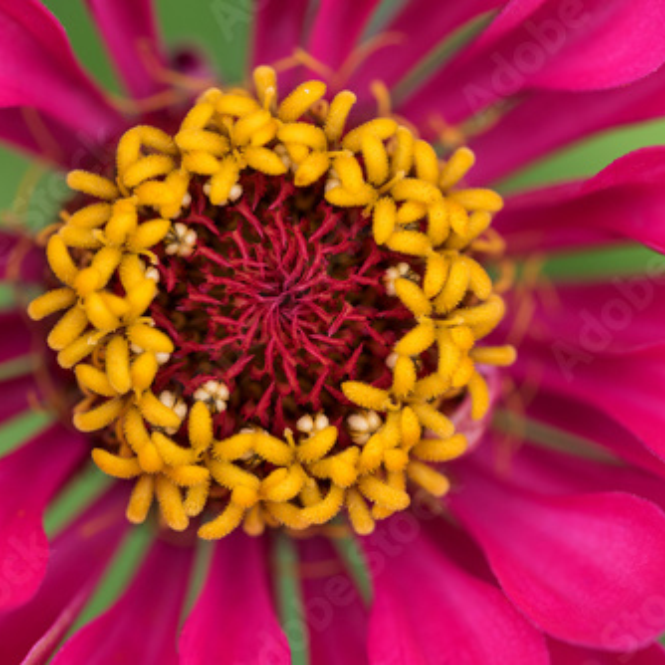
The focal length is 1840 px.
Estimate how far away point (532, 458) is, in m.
0.095
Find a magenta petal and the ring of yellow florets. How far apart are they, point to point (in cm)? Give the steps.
Magenta petal: at (578, 560), depth: about 8.5 cm
Ring of yellow florets: at (142, 347), depth: about 8.6 cm
Offset across the image: about 2.2 cm
Depth offset = 8.6 - 8.5 = 0.1 cm
Distance = sqrt(offset across the image^2 + depth offset^2) = sqrt(2.2^2 + 0.1^2) = 2.2 cm
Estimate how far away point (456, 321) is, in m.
0.088
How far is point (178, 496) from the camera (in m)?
0.087
